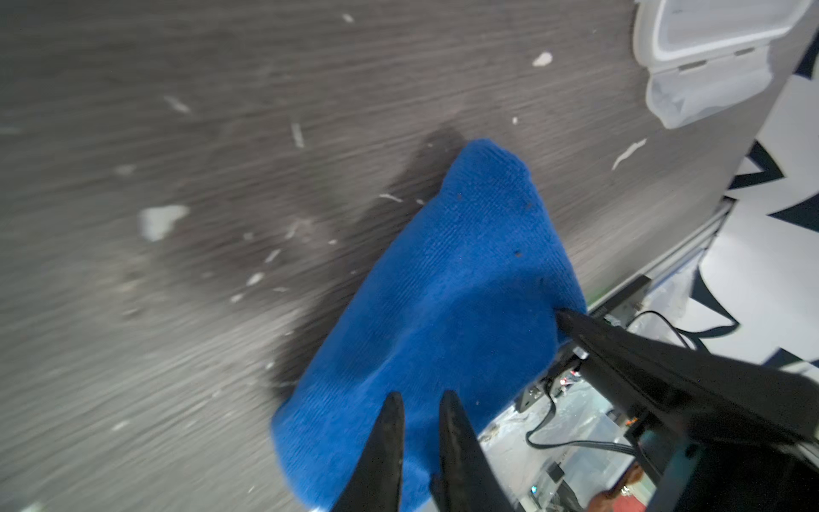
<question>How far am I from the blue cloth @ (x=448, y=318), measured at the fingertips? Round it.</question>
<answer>Looks like 4 cm.</answer>
